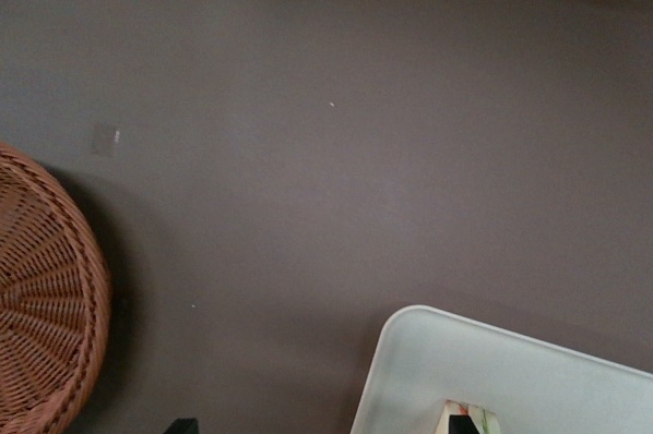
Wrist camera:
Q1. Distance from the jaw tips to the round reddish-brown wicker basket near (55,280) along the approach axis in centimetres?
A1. 22.5

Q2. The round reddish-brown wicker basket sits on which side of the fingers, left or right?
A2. left

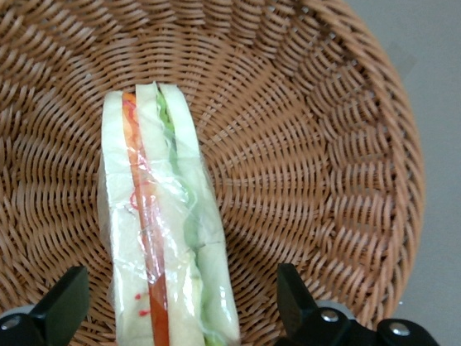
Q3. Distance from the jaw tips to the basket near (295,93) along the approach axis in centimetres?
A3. 7.4

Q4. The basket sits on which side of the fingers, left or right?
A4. right

